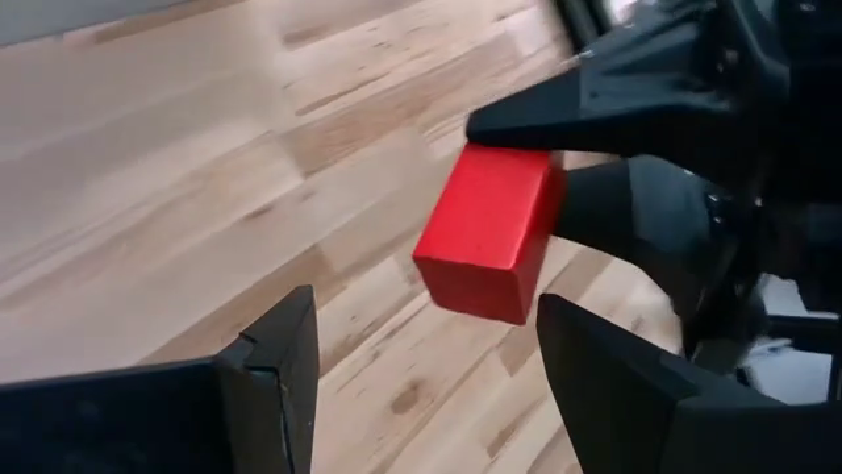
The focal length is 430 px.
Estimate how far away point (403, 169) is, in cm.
37.2
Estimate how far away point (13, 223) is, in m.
0.235
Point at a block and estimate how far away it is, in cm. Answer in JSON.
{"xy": [487, 229], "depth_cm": 11.7}
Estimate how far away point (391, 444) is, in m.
0.347
